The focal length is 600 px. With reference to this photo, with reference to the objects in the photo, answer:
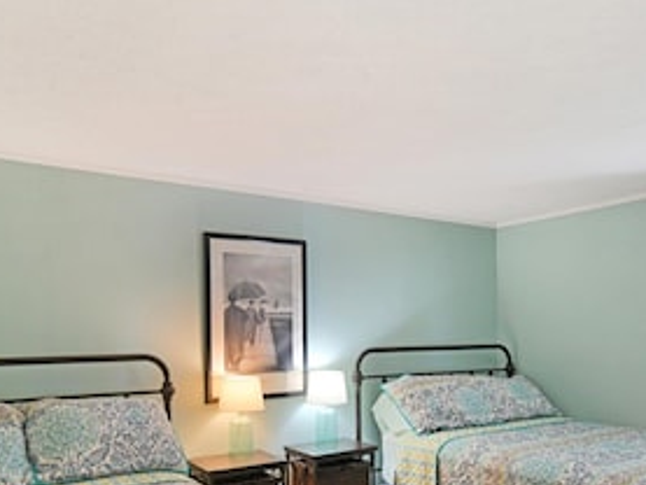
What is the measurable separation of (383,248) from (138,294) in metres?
1.80

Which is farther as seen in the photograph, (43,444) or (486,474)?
(486,474)

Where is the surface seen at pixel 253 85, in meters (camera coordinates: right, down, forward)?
(-0.25, -0.55, 2.29)

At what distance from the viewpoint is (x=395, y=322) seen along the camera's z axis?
4.30 meters

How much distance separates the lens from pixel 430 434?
3.50 m

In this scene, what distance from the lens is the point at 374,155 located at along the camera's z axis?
3152 mm

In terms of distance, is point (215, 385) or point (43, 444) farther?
point (215, 385)

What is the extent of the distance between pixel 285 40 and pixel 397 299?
2691mm

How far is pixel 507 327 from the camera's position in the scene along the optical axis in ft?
15.8

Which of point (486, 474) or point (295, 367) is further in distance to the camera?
point (295, 367)

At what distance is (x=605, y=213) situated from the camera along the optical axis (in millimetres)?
4197

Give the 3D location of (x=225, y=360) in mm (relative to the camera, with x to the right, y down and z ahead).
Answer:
(-575, 720, 3482)

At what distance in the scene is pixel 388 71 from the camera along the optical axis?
2.16 meters

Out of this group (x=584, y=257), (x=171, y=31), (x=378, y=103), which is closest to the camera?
(x=171, y=31)

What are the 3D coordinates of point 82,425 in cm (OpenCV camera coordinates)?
(-106, 83, 259)

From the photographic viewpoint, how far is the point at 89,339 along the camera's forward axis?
315cm

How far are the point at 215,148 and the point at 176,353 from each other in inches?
46.6

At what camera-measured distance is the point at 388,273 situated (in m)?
4.33

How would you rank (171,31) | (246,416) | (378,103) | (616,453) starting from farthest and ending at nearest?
1. (246,416)
2. (616,453)
3. (378,103)
4. (171,31)

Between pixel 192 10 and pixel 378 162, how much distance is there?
1639 millimetres

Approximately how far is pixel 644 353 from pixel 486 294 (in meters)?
1.34

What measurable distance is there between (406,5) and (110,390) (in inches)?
96.1

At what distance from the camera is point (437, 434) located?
3.49m
